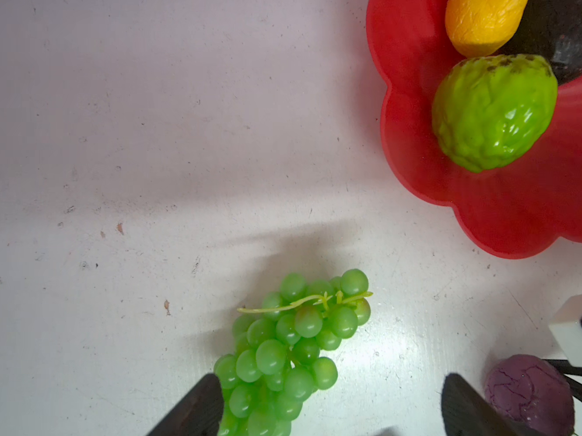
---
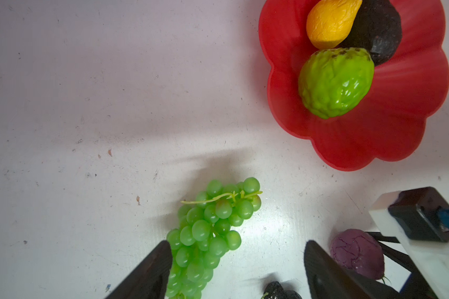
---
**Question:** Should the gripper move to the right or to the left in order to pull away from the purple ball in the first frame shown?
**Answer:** left

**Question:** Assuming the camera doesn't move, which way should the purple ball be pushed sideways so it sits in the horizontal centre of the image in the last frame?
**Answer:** left

